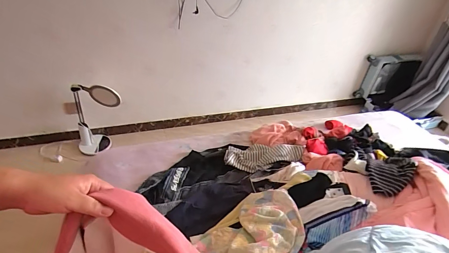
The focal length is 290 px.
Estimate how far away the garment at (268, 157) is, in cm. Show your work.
Opposite edges: (224, 158), (301, 158)
Real span ≈ 33.9 cm
Span in pixels = 301 - 224 = 77 px
Distance = focal length × real span / span in pixels = 290 × 33.9 / 77 = 127.7 cm
